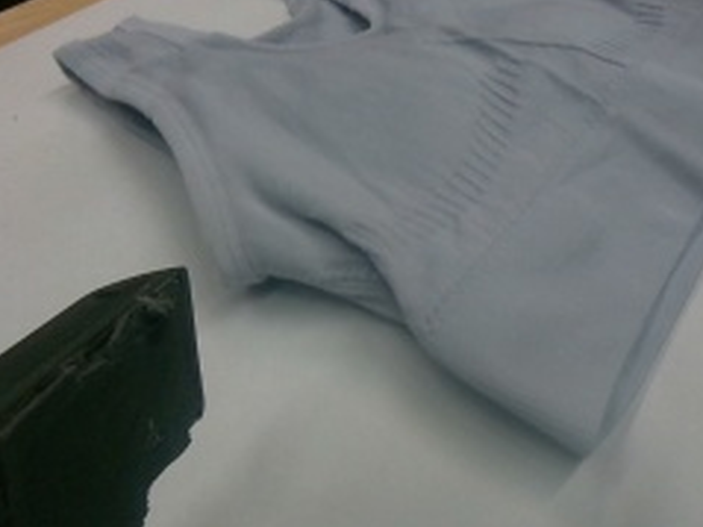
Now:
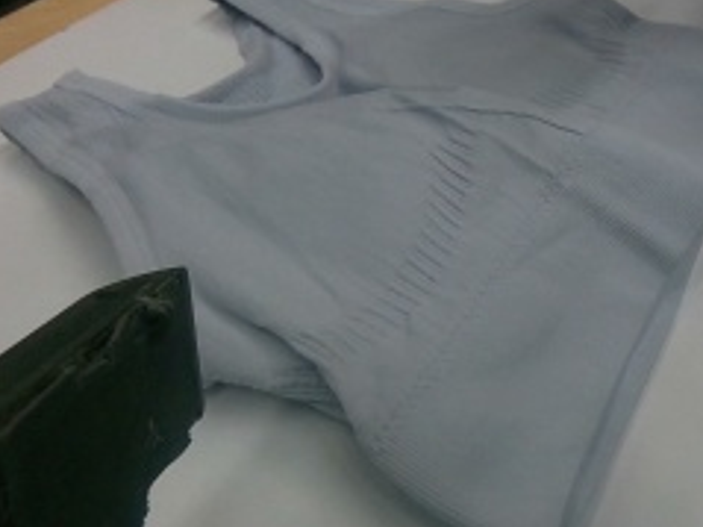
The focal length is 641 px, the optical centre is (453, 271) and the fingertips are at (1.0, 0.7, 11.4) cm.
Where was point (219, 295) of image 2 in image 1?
[274, 191]
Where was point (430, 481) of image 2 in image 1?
[480, 358]
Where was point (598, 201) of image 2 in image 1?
[641, 129]
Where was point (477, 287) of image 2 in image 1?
[524, 198]
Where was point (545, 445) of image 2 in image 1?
[590, 340]
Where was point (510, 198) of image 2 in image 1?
[556, 123]
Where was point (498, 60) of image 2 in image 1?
[541, 17]
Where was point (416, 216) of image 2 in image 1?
[464, 133]
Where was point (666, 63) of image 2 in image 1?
out of view
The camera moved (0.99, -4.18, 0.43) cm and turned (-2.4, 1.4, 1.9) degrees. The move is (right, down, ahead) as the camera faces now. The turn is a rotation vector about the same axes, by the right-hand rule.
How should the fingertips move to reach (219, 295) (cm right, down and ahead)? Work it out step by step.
Same point in image 1: (274, 191)
Lens distortion: small
Corrected for the turn = (274, 191) rotated by (2.4, -1.4, -1.9) degrees = (253, 169)
Disparity in y = 169 - 295 = -126 px
Pixels from centre = 169 - 271 = -102 px
Depth = (focal length × move down - pixels from centre × move ahead) / disparity = (641 × (-4.18) - (-102) × 0.43) / (-126) = (-2679.38 - (-43.86)) / (-126) = -2635.52 / (-126) = 20.9 cm
Right of the camera = (x - centre x) × depth / focal length = (219 - 453) × 20.9 / 641 = -7.6 cm
Down from the camera = (y - centre y) × depth / focal length = (295 - 271) × 20.9 / 641 = 0.8 cm
From the fingertips = (right, down, depth) - fingertips = (-7.6, 0.8, 20.9) - (1.0, 0.7, 11.4) = (-8.6, 0.1, 9.5) cm
Between the fingers? no
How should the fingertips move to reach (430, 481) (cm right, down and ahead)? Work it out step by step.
Same point in image 1: (480, 358)
Lens distortion: small
Corrected for the turn = (480, 358) rotated by (2.4, -1.4, -1.9) degrees = (467, 330)
Disparity in y = 330 - 481 = -151 px
Pixels from centre = 330 - 271 = 59 px
Depth = (focal length × move down - pixels from centre × move ahead) / disparity = (641 × (-4.18) - 59 × 0.43) / (-151) = (-2679.38 - 25.37) / (-151) = -2704.75 / (-151) = 17.9 cm
Right of the camera = (x - centre x) × depth / focal length = (430 - 453) × 17.9 / 641 = -0.6 cm
Down from the camera = (y - centre y) × depth / focal length = (481 - 271) × 17.9 / 641 = 5.9 cm
From the fingertips = (right, down, depth) - fingertips = (-0.6, 5.9, 17.9) - (1.0, 0.7, 11.4) = (-1.6, 5.2, 6.5) cm
Between the fingers? no
